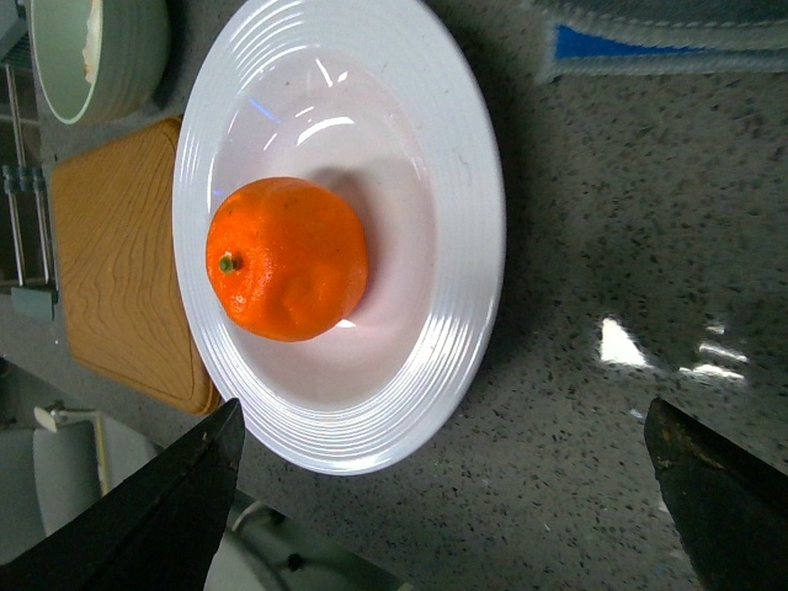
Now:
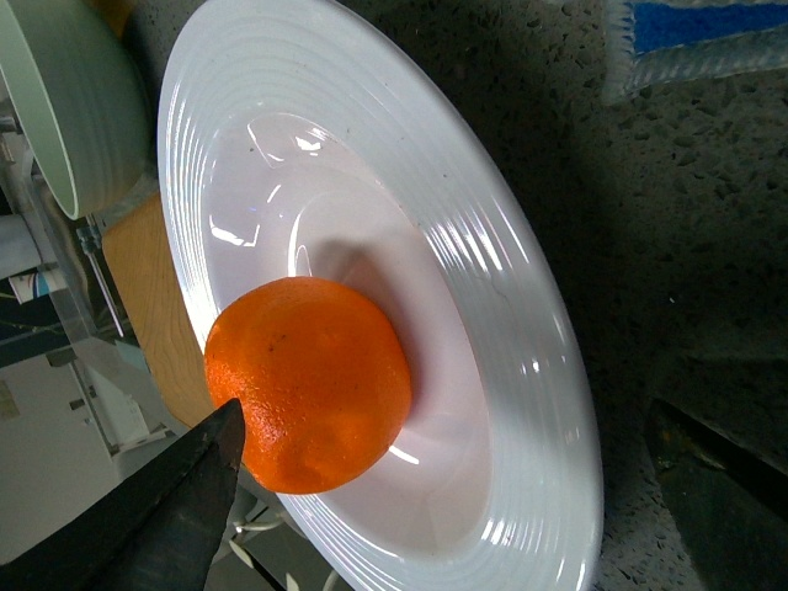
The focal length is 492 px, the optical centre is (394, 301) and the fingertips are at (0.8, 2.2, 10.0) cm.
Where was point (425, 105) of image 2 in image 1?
[444, 48]
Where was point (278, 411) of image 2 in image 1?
[282, 248]
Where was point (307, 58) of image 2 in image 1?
[369, 16]
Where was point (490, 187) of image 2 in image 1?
[474, 100]
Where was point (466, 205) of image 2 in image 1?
[455, 109]
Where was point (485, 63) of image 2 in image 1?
[471, 55]
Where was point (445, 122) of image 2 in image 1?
[454, 59]
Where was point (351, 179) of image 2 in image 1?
[359, 117]
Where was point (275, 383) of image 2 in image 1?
[284, 228]
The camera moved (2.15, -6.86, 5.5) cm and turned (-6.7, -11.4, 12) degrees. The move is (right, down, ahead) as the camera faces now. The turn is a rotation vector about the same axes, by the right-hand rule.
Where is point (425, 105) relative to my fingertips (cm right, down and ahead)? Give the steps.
In image 1: (444, 48)
Lens distortion: small
Without the rotation = (444, 48) rotated by (6.7, 11.4, -12) degrees = (486, -56)
Parallax in y = -56 − 105 = -161 px
Pixels from centre = -56 − 301 = -357 px
Depth = (focal length × move down − pixels from centre × move ahead) ÷ parallax = (492 × (-6.86) − (-357) × 5.5) ÷ (-161) = (-3375.12 − (-1963.5)) ÷ (-161) = -1411.62 ÷ (-161) = 8.8 cm
Right of the camera = (x − centre x) × depth ÷ focal length = (425 − 394) × 8.8 ÷ 492 = 0.6 cm
Down from the camera = (y − centre y) × depth ÷ focal length = (105 − 301) × 8.8 ÷ 492 = -3.5 cm
From the fingertips = (right, down, depth) − fingertips = (0.6, -3.5, 8.8) − (0.8, 2.2, 10.0) = (-0.2, -5.7, -1.2) cm
Between the fingers? no
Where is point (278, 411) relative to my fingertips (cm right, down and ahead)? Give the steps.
In image 1: (282, 248)
Lens distortion: small
Without the rotation = (282, 248) rotated by (6.7, 11.4, -12) degrees = (366, 206)
Parallax in y = 206 − 411 = -205 px
Pixels from centre = 206 − 301 = -95 px
Depth = (focal length × move down − pixels from centre × move ahead) ÷ parallax = (492 × (-6.86) − (-95) × 5.5) ÷ (-205) = (-3375.12 − (-522.5)) ÷ (-205) = -2852.62 ÷ (-205) = 13.9 cm
Right of the camera = (x − centre x) × depth ÷ focal length = (278 − 394) × 13.9 ÷ 492 = -3.3 cm
Down from the camera = (y − centre y) × depth ÷ focal length = (411 − 301) × 13.9 ÷ 492 = 3.1 cm
From the fingertips = (right, down, depth) − fingertips = (-3.3, 3.1, 13.9) − (0.8, 2.2, 10.0) = (-4.1, 0.9, 3.9) cm
Between the fingers? no
